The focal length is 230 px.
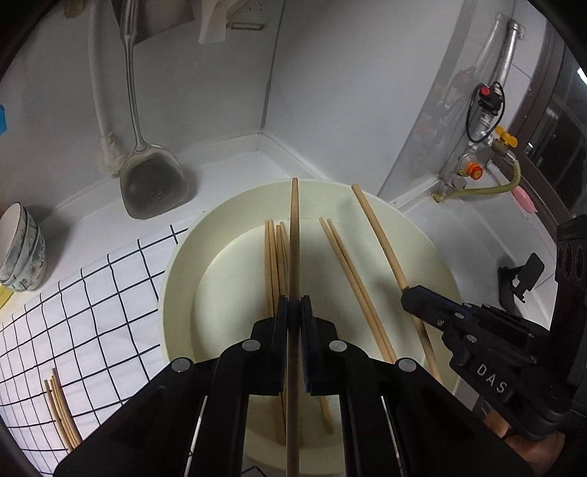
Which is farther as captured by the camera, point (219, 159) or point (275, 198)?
point (219, 159)

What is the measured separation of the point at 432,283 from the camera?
23.5 cm

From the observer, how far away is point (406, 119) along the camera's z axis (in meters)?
0.19

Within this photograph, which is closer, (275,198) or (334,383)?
(334,383)

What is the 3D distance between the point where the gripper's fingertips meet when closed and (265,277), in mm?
107

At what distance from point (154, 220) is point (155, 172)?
0.246 feet

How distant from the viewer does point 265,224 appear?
27.1 centimetres

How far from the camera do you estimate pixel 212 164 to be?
0.37 meters

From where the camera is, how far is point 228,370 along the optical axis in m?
0.06

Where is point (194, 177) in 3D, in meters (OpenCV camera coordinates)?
(-0.169, -0.115, 0.345)

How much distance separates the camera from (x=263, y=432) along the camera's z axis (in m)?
0.14

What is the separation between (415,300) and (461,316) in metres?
0.04

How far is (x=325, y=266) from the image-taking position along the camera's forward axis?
257 millimetres

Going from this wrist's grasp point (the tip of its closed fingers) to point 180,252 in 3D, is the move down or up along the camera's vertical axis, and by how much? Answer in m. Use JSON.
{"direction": "up", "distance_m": 0.029}

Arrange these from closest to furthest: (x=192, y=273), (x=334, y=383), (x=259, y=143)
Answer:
(x=334, y=383), (x=192, y=273), (x=259, y=143)

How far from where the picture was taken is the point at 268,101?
14.00 inches

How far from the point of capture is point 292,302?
126 mm

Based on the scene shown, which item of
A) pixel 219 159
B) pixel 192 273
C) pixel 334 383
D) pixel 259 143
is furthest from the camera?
pixel 259 143

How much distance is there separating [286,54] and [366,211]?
29.8 centimetres

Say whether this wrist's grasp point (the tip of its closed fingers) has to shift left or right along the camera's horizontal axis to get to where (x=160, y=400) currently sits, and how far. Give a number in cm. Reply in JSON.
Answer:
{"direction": "left", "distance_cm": 4.2}

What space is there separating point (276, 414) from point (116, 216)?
0.35 metres

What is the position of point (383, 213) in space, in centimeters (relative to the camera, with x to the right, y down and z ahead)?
(11.3, -4.0, 26.7)

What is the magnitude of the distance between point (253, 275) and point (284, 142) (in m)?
0.26

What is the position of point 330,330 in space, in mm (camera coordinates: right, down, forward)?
(16, 37, 92)

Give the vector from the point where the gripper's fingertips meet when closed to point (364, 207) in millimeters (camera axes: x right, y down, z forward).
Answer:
(63, -69, 62)

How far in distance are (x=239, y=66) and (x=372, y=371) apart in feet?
1.33

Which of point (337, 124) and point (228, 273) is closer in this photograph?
point (228, 273)
